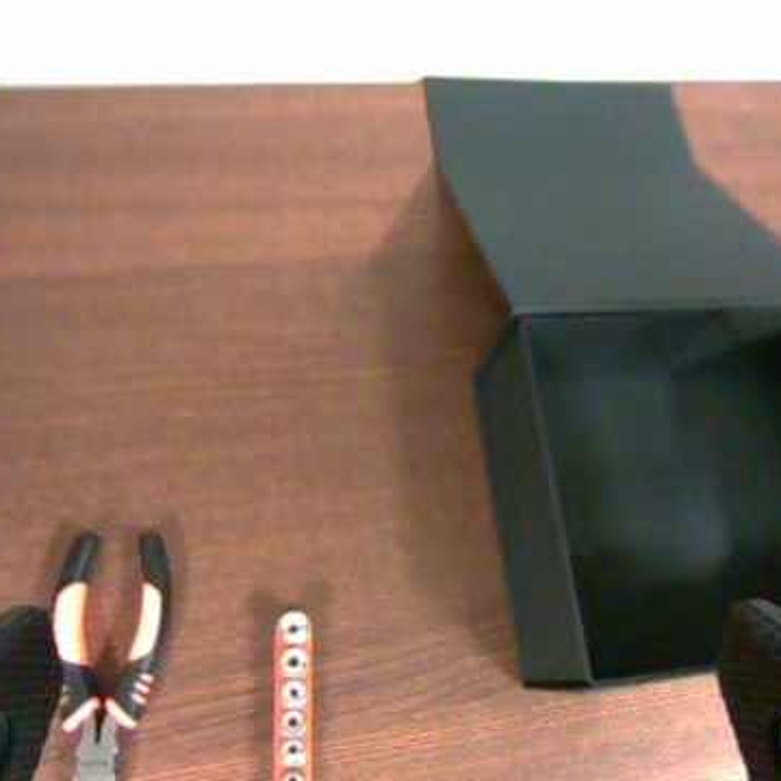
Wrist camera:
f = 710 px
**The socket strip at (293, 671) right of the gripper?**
No

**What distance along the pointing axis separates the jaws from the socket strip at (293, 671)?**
17.6 cm forward.

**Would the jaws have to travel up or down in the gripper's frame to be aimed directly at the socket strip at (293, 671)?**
Down.

